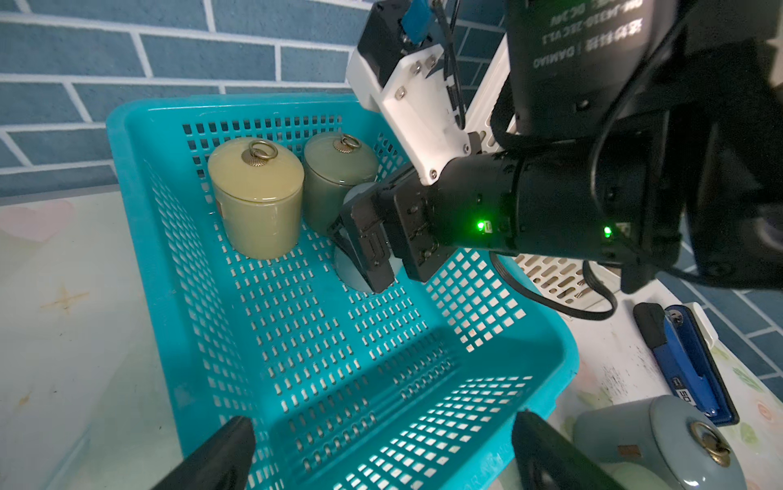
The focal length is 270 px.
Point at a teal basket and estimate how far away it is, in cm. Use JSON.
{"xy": [381, 388], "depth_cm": 26.2}
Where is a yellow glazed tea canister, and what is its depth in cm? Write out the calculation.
Position in the image: (257, 172)
Opposite edges: (217, 207), (302, 187)
Size in pixels = √((302 − 217)² + (207 − 187)²) = 87 px
True size ≈ 7.6 cm
Depth = focal length × true size ÷ size in pixels = 270 × 7.6 ÷ 87 = 23.6 cm
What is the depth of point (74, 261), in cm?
25.2
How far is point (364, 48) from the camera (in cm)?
15.3
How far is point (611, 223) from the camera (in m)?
0.096
